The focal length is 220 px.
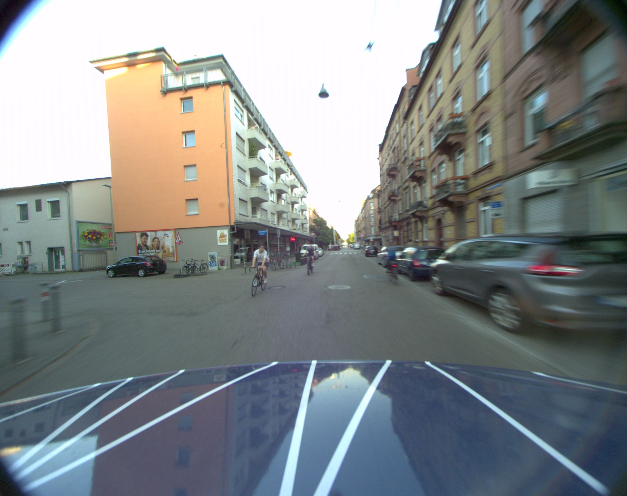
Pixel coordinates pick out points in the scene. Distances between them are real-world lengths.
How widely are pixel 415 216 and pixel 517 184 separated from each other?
40.1ft

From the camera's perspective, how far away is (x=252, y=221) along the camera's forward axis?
67.1ft

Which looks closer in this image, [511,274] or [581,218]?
[511,274]

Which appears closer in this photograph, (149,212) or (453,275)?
(453,275)

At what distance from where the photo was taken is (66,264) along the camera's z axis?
2161 cm

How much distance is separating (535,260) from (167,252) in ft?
71.1

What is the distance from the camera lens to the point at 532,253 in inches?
133

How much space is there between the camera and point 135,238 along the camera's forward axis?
61.4 ft

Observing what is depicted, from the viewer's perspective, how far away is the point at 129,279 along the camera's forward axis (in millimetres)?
14751

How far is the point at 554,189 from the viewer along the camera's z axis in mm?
6944

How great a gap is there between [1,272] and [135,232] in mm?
17304

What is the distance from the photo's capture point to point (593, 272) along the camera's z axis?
9.90ft

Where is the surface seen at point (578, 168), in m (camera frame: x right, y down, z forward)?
(8.15, -2.53, 6.81)

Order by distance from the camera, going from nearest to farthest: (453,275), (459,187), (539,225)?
(453,275)
(539,225)
(459,187)

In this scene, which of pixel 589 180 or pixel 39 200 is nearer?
pixel 589 180

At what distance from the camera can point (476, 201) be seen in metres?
12.2

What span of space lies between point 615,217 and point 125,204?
27730mm

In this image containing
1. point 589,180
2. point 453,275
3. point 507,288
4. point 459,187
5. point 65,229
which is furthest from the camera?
point 65,229

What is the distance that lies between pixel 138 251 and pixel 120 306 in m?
14.3

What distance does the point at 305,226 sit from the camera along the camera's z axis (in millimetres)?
48230

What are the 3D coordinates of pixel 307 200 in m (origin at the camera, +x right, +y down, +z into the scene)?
(-1.72, -11.74, 51.82)

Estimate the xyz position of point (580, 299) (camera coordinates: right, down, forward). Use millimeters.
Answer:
(3414, 624, 2823)

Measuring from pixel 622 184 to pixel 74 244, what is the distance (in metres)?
35.0
